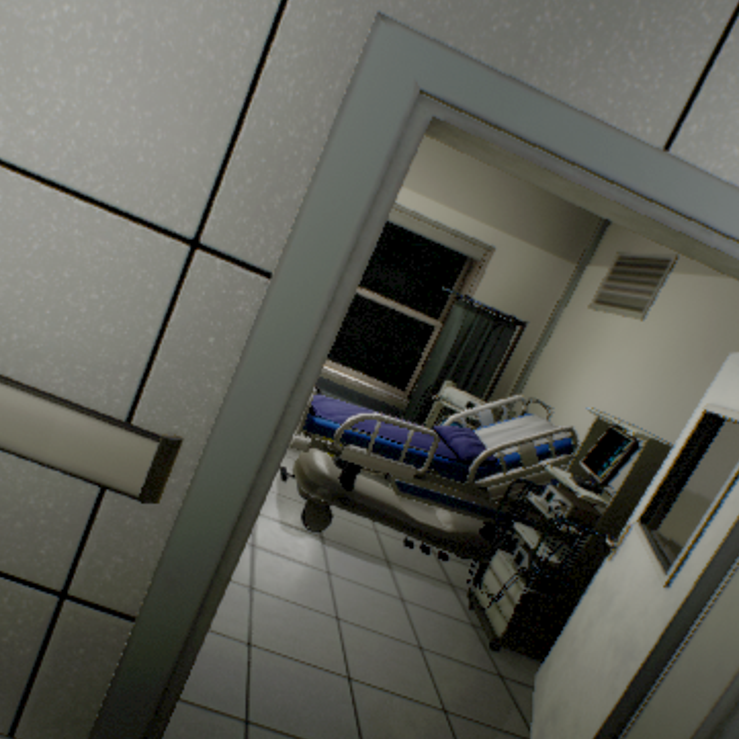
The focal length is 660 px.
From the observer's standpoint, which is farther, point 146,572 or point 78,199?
point 146,572

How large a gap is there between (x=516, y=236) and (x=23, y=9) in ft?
19.1

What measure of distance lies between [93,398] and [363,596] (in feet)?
8.83

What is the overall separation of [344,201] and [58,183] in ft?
2.15

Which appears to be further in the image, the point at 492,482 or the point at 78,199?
the point at 492,482

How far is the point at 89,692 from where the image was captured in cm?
170

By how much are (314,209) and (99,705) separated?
1484 millimetres

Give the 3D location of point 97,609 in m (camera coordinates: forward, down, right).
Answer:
(1.66, 0.66, -0.75)

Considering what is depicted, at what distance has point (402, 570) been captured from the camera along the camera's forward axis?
449 centimetres

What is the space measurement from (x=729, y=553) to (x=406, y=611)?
2.10 meters

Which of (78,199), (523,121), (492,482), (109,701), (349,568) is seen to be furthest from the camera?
(492,482)

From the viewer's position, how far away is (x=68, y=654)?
167 cm

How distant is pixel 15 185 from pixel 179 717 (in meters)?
1.86

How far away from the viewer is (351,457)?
13.8ft

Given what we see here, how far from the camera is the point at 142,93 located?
4.76ft

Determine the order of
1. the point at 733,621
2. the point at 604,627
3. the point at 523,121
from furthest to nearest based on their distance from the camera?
1. the point at 604,627
2. the point at 733,621
3. the point at 523,121

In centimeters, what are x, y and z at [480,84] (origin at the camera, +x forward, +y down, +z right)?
(154, -61, 22)

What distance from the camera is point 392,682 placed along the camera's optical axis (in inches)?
121

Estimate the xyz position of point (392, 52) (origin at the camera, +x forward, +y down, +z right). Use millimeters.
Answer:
(1494, -670, 34)

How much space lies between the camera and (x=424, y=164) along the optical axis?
6.52 meters

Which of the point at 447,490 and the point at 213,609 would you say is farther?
the point at 447,490

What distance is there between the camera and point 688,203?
5.46 feet

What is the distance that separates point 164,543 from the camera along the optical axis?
1.65 m
